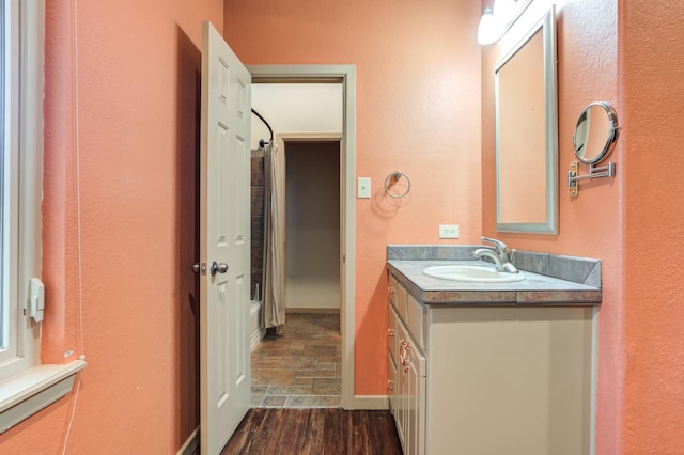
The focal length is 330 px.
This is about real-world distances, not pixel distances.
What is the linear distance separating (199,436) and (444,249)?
1.66m

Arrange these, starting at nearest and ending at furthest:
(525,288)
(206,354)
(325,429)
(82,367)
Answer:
(82,367), (525,288), (206,354), (325,429)

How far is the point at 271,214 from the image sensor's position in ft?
10.6

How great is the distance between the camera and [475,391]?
112cm

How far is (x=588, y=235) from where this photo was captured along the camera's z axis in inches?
46.3

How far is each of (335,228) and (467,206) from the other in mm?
2436

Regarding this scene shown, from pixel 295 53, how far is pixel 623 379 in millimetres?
2182

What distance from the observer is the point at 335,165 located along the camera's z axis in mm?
4332

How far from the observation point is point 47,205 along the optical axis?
88cm

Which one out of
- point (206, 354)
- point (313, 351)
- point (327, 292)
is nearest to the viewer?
point (206, 354)

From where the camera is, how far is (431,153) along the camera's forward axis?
2045mm

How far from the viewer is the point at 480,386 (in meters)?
1.13

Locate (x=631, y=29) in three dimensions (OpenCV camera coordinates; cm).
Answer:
(89, -61, 102)

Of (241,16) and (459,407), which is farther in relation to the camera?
(241,16)

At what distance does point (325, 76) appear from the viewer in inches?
80.5

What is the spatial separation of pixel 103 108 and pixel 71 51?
0.17 m

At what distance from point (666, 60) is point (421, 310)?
1089 mm

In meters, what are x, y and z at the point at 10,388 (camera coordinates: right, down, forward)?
(-0.75, 0.36, 0.75)

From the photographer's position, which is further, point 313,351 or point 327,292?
point 327,292

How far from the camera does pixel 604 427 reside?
1075 mm

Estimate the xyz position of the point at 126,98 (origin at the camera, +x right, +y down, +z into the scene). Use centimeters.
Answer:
(-74, -44, 114)

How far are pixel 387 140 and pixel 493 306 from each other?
1243mm

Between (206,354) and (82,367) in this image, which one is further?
(206,354)
